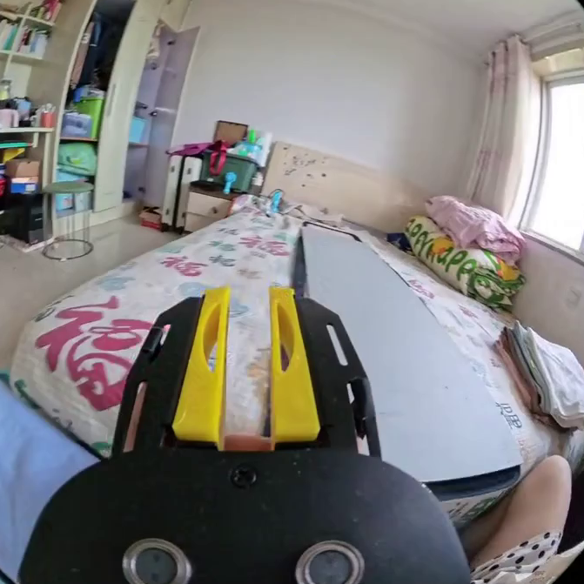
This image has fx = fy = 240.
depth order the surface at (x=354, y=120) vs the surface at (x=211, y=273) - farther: The surface at (x=354, y=120)
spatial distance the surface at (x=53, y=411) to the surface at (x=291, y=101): 3481 mm
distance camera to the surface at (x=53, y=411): 296 mm
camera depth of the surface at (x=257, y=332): 602 mm
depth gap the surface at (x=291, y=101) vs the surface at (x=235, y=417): 2145 mm
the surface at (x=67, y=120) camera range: 1385 mm
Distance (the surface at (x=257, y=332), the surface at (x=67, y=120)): 2949 mm
